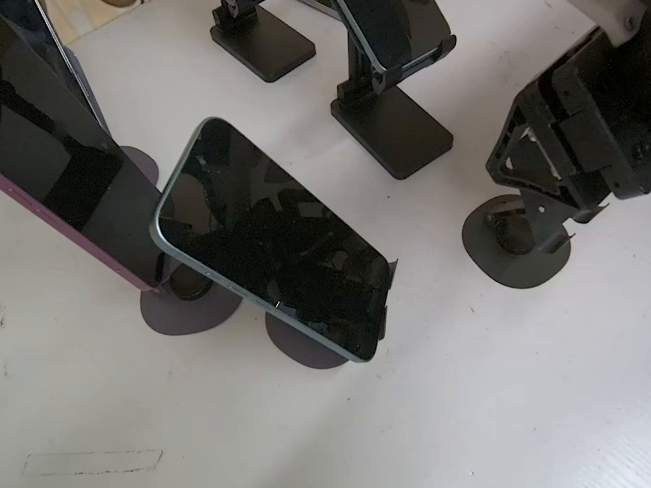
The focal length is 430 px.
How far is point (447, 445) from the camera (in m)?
0.28
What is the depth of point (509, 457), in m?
0.27
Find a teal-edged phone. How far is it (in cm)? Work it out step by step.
Position in the image: (272, 239)
Edges: (174, 169), (382, 338)
Span in pixels = √((382 − 174)² + (338 − 169)²) = 268 px
Actual span ≈ 14.9 cm
Depth = focal length × actual span / span in pixels = 430 × 14.9 / 268 = 23.9 cm
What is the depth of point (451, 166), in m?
0.39
